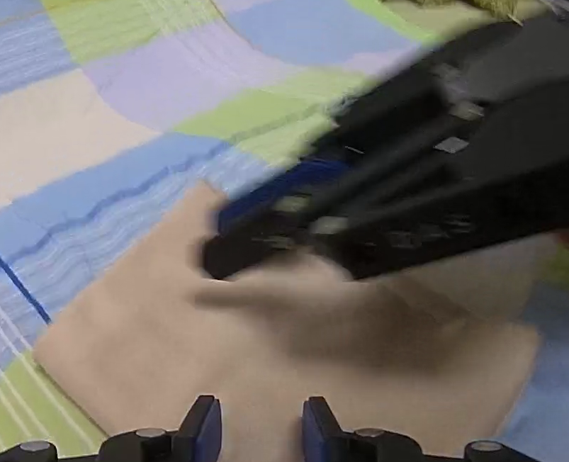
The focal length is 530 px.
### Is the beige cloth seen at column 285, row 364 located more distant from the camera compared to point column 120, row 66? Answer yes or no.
No

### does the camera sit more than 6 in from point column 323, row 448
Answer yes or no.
No

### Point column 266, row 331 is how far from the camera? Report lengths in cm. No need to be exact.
20 cm

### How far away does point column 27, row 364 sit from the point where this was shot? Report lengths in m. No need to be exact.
0.21 m

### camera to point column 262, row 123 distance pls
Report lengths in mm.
395 mm

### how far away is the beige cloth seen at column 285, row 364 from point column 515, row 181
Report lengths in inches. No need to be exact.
4 in

